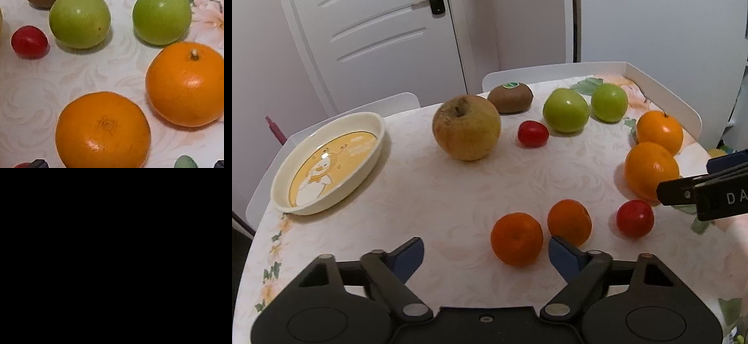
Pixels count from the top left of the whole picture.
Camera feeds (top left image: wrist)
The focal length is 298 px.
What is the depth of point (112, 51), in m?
0.266
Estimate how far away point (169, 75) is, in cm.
18.7
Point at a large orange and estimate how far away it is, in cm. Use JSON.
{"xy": [103, 138], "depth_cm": 16.3}
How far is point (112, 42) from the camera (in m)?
0.273
